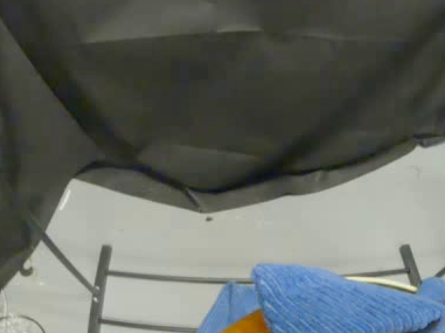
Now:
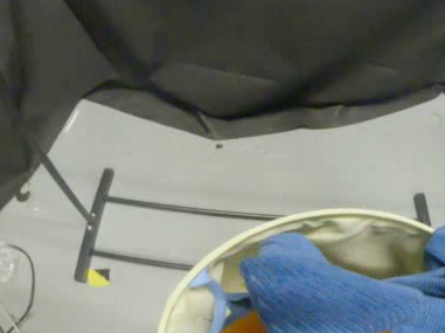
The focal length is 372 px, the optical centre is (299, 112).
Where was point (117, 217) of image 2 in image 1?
[120, 289]
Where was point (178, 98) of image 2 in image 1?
[165, 176]
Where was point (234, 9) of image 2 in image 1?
[211, 89]
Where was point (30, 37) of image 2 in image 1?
[19, 120]
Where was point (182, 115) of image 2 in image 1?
[171, 191]
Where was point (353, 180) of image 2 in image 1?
[340, 239]
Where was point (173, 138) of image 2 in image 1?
[164, 212]
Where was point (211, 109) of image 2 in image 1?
[198, 184]
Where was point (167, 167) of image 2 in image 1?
[162, 240]
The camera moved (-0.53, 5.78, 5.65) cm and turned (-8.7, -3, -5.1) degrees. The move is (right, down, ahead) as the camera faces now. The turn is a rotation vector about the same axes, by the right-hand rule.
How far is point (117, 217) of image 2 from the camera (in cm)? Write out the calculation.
Match in image 1: (120, 289)
Lens distortion: too large to triangulate
Depth ≈ 84.2 cm
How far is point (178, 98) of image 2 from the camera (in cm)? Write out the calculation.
Match in image 1: (165, 176)
Lens distortion: too large to triangulate
Depth ≈ 105.7 cm
